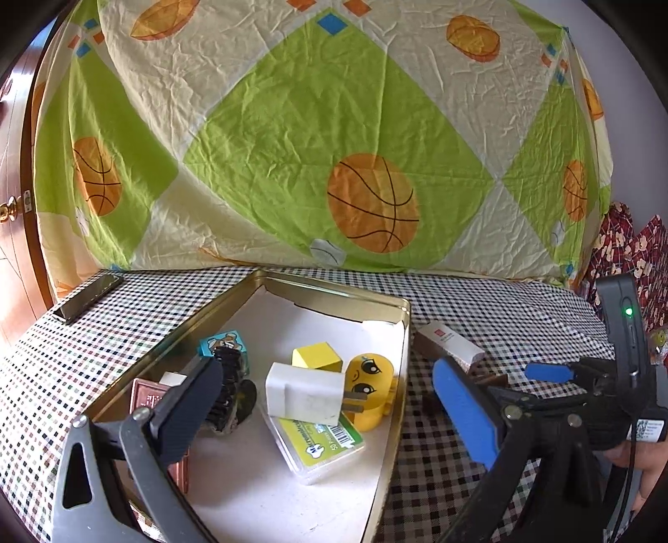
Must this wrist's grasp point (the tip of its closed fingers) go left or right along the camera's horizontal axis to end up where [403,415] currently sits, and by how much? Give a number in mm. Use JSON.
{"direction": "right", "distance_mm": 49}

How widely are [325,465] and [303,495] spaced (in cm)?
3.0

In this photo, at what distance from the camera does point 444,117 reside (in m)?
0.314

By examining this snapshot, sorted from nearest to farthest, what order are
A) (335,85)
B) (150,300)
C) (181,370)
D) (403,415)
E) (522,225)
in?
(403,415), (181,370), (335,85), (150,300), (522,225)

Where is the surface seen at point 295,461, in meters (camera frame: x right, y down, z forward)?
(-0.019, 0.107, 0.128)

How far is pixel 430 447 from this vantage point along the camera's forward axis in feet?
0.533

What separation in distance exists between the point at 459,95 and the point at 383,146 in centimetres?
18.0

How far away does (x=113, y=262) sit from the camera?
37.4 centimetres

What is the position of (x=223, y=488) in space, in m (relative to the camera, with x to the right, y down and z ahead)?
(-0.068, 0.133, 0.118)

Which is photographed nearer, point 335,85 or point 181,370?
point 181,370

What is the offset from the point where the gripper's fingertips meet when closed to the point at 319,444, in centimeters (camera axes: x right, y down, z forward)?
(-0.4, 6.6, 0.8)

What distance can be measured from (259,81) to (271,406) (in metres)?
0.395

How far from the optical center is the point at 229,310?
0.277 metres

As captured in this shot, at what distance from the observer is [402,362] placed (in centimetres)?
20.4

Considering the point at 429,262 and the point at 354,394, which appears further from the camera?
the point at 429,262

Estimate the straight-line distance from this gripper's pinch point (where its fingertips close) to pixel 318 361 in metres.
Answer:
0.046

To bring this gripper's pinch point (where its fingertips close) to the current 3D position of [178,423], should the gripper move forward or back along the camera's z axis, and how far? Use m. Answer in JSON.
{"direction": "back", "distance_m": 0.064}

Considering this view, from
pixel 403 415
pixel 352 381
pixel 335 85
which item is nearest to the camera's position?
pixel 403 415

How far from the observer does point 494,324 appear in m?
0.328

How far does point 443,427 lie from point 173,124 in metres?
0.518

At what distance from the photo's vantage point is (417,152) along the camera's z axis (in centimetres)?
34.0

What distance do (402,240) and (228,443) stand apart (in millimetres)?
375

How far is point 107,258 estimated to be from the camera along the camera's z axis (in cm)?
37.0

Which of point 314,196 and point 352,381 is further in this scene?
point 314,196

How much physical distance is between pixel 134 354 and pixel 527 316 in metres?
0.590

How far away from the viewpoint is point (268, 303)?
315 millimetres

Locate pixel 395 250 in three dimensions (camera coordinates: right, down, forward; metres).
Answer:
(0.116, -0.058, 0.417)
